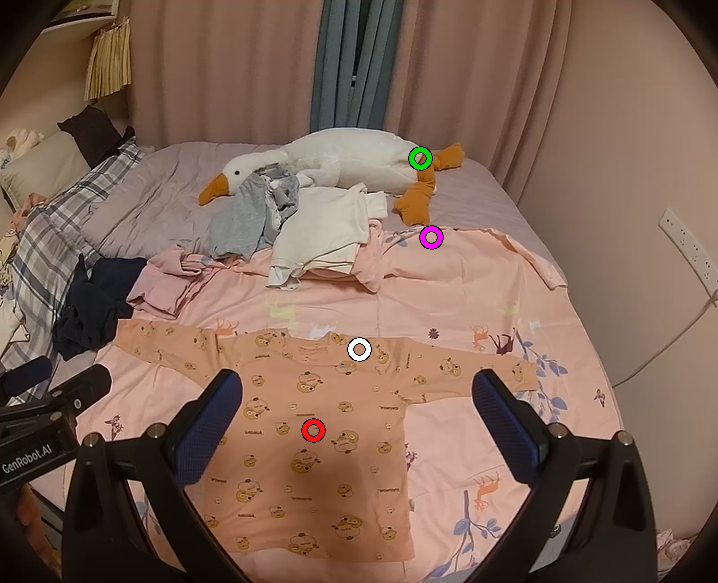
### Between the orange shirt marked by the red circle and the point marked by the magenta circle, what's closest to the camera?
The orange shirt marked by the red circle.

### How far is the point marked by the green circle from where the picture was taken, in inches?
Roughly 41.6 inches.

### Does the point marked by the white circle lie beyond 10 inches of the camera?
Yep.

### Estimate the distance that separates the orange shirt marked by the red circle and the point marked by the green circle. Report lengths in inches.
Roughly 42.5 inches.

